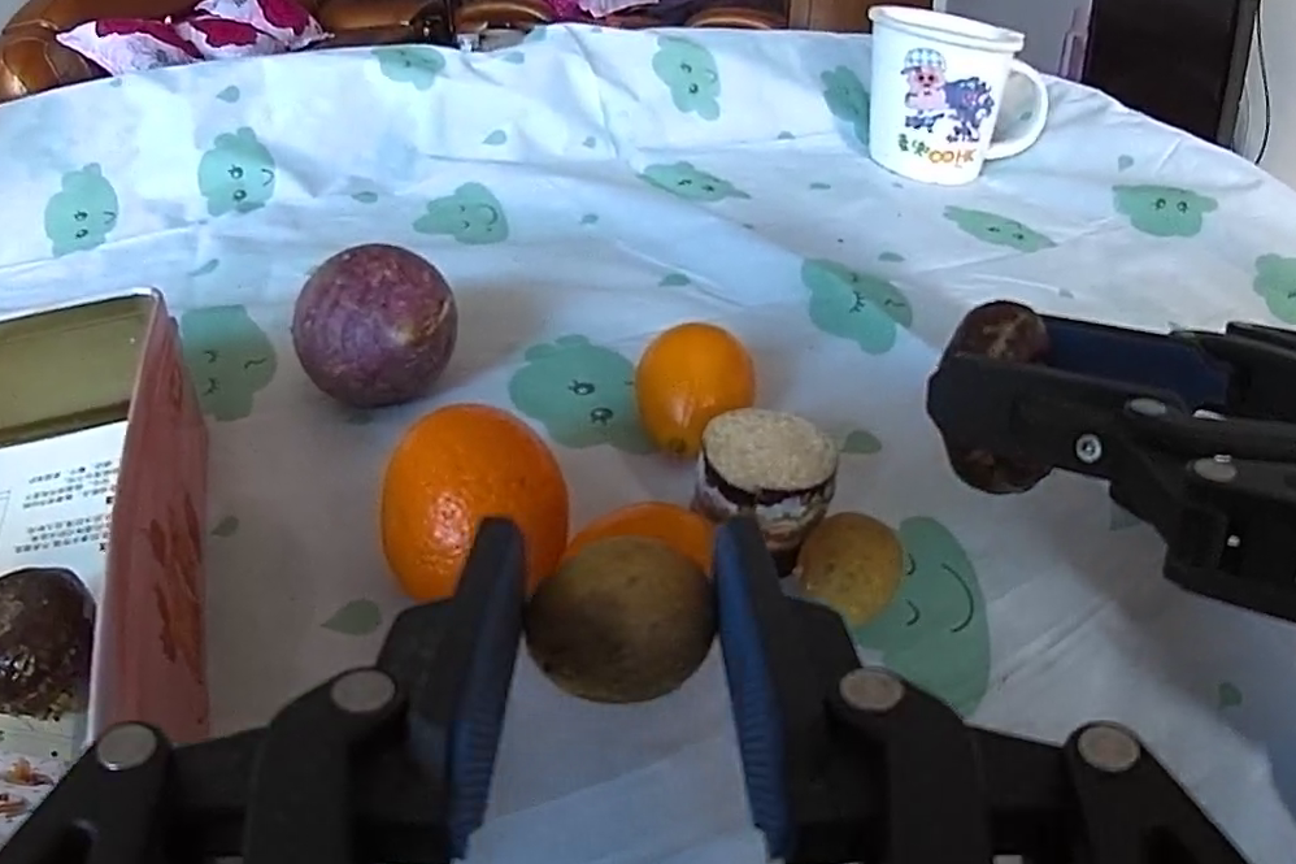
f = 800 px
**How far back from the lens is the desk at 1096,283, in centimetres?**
Its depth is about 33.9 cm.

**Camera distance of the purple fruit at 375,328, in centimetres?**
Maybe 21.7 cm.

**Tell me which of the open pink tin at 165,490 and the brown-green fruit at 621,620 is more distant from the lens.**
My answer is the open pink tin.

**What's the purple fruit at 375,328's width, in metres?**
The purple fruit at 375,328: about 0.050 m.

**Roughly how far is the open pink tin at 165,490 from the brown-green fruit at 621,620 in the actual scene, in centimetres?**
approx 11.5 cm

